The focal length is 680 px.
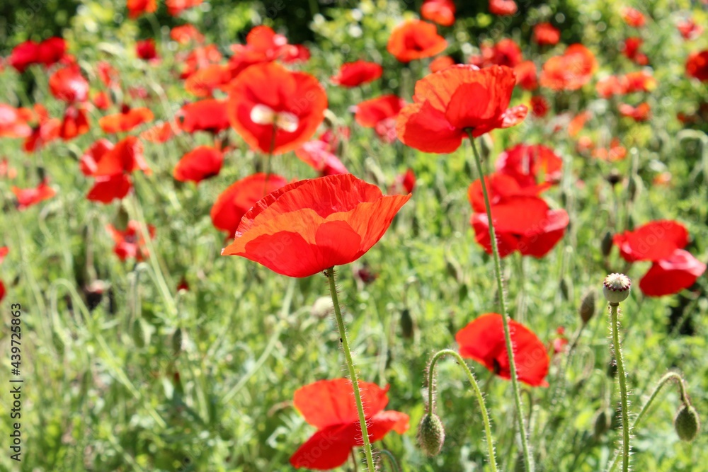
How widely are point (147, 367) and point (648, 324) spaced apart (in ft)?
5.57

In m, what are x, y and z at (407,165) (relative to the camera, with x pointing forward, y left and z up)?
(3.46, -0.27, 0.36)

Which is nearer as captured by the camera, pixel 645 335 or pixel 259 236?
pixel 259 236

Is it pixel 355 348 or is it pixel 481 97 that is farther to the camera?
pixel 355 348

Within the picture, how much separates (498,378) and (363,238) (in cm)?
137

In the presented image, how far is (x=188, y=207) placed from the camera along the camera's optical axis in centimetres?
249

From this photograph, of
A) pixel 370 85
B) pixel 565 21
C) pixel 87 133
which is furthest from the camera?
pixel 565 21

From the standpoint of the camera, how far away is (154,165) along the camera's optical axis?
2.94m

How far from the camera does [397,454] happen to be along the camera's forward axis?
183 centimetres

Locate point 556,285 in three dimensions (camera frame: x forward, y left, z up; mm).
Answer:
(2318, -688, -169)

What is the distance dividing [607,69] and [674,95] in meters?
0.95

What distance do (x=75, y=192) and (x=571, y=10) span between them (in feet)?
17.3

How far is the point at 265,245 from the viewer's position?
0.86 m

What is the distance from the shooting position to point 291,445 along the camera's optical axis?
1889mm

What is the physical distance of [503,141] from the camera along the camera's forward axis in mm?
3855

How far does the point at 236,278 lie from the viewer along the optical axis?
8.44 feet

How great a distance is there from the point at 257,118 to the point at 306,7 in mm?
6218

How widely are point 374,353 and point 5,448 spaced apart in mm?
1276

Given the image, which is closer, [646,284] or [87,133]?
[646,284]

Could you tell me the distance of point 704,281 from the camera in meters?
2.37

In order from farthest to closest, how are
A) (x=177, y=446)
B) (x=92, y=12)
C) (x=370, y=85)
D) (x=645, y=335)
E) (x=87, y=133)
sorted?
(x=92, y=12) → (x=370, y=85) → (x=87, y=133) → (x=645, y=335) → (x=177, y=446)

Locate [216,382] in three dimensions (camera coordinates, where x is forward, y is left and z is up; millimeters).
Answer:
(2188, 442, -470)

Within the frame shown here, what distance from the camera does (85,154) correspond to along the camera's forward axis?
2.36 meters
